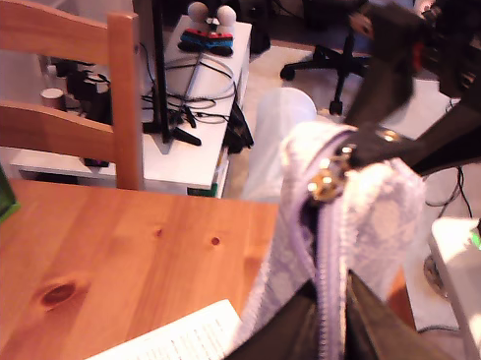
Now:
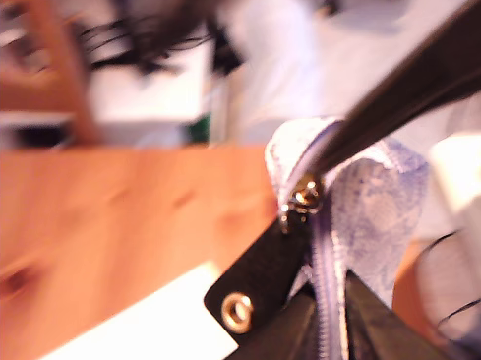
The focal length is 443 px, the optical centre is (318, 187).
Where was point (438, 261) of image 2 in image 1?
hidden
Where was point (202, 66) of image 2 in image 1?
[221, 140]
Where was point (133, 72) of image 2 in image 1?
[158, 139]
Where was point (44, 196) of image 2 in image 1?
[93, 225]
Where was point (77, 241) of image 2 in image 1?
[118, 265]
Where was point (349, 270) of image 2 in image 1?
moved
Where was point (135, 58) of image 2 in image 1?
[161, 127]
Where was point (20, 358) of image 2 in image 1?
[58, 358]
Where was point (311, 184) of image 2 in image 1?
moved
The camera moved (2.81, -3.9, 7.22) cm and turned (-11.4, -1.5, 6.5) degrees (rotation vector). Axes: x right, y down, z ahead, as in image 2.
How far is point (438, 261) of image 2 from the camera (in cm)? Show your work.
Same point in image 1: hidden, so can't triangulate
Depth ≈ 129.6 cm
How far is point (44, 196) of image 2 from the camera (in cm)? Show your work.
Same point in image 1: (93, 225)
Lens distortion: small
With the camera's turn undone = (93, 225) rotated by (11.4, 1.5, -6.5) degrees = (109, 161)
Disparity in x = 109 - 44 = 65 px
Pixels from centre = 109 - 318 = -209 px
Depth = (focal length × move right - pixels from centre × move ahead) / disparity = (443 × 2.81 - (-209) × 7.22) / 65 = (1244.83 - (-1508.98)) / 65 = 2753.81 / 65 = 42.4 cm
